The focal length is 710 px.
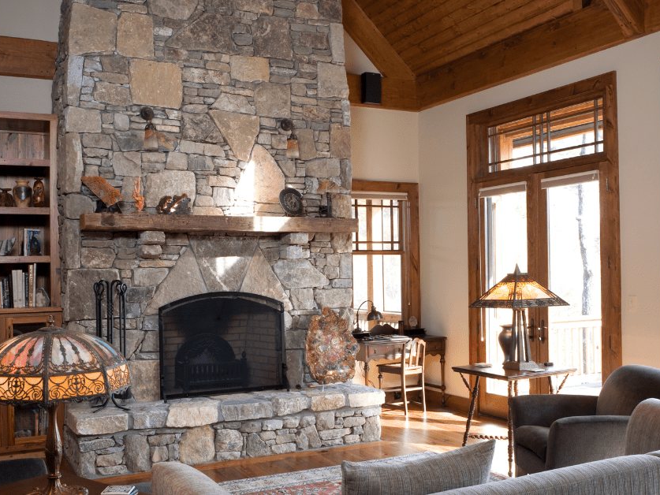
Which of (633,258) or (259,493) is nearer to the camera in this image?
(259,493)

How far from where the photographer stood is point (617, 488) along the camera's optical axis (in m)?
2.05

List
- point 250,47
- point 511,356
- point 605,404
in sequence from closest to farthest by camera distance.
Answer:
point 605,404
point 511,356
point 250,47

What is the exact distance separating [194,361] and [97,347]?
3.54m

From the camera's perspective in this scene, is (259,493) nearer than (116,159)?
Yes

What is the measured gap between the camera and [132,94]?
543 cm

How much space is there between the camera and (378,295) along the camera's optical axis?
295 inches

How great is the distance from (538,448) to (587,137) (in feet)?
9.81

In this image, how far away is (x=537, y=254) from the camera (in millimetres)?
6256

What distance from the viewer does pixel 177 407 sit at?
16.7ft

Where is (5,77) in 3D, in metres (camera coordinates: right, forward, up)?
(-2.70, 5.94, 1.41)

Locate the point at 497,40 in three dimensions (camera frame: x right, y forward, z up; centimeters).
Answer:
(156, 653, 193)

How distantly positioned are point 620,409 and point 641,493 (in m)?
1.92

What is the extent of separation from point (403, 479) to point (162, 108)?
14.0ft

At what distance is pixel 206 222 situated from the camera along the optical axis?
537cm

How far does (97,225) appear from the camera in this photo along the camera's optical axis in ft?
16.5

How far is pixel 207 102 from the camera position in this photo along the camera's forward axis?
5698 mm

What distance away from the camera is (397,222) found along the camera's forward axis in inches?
298

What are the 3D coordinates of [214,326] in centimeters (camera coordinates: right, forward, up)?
(-92, 568, -63)

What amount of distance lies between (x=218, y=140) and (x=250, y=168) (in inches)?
13.5

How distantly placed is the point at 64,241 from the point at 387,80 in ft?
12.4

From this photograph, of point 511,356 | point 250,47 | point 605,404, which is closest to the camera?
point 605,404

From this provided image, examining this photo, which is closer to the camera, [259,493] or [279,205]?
[259,493]
